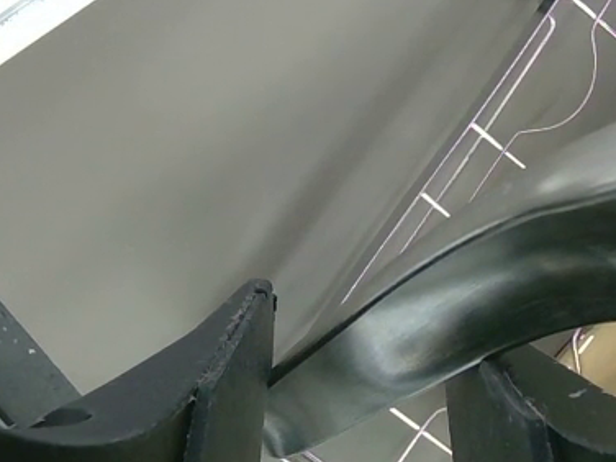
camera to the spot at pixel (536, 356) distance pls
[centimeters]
The z-distance from the camera to the spot at pixel (536, 356) is 9.7 cm.

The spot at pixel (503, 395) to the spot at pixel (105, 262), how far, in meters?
Going straight from the spot at pixel (503, 395) to the spot at pixel (105, 262) covers 0.253 m.

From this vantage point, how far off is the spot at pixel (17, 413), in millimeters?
The camera sees the spot at pixel (17, 413) at a depth of 299 mm.

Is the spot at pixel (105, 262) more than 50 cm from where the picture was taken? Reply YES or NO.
NO

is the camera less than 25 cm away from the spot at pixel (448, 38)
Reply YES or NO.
NO

